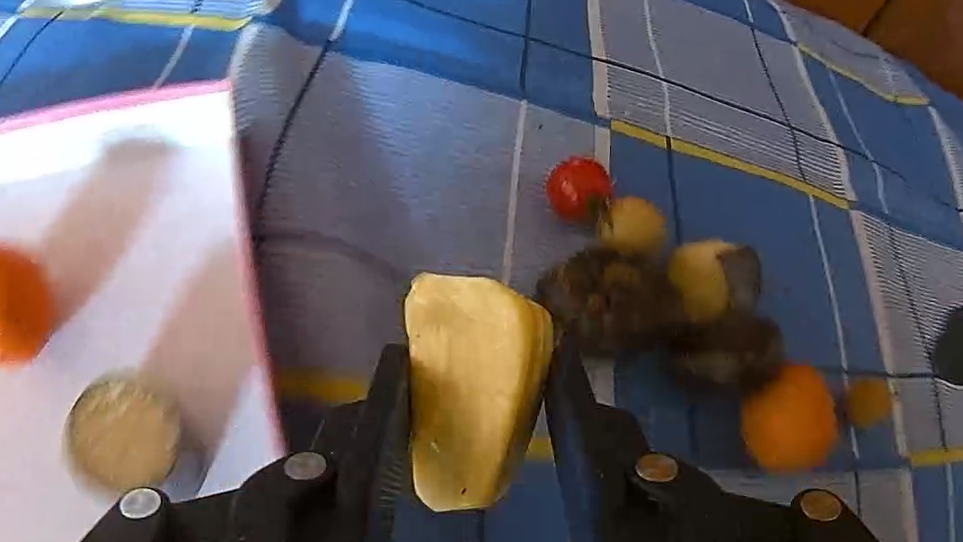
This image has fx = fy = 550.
* **the red fruit at (578, 187) measured width:** 0.023 m
* **shallower of the small orange fruit at (788, 422) and the red fruit at (578, 187):** The small orange fruit
* **true distance the red fruit at (578, 187) to the small orange fruit at (788, 422):** 0.118 m
